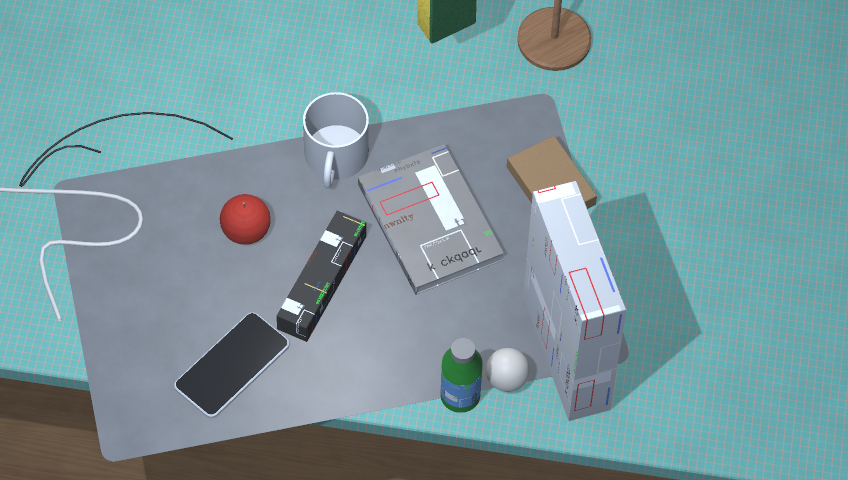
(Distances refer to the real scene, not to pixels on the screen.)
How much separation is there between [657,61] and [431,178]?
377 mm

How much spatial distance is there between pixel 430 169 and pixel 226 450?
71.6 cm

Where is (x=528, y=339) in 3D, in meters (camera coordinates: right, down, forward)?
(0.137, 0.130, 3.585)

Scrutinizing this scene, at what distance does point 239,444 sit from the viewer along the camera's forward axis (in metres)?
4.190

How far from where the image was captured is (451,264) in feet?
11.869

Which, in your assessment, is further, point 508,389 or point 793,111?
point 793,111

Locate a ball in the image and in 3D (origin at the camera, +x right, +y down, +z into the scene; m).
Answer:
[507, 369], at (0.107, 0.166, 3.502)

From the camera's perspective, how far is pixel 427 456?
13.727 ft

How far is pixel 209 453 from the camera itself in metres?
4.181

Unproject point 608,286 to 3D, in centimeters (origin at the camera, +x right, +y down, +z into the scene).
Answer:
(22.4, 5.6, 331.8)

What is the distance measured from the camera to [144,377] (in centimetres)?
354.9

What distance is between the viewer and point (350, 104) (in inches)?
145.31

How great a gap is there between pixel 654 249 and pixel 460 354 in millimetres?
372

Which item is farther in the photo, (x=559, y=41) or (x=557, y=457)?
(x=559, y=41)

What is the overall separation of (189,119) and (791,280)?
2.772 feet

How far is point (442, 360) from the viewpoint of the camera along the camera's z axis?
346.6 centimetres

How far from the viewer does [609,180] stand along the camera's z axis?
12.176ft
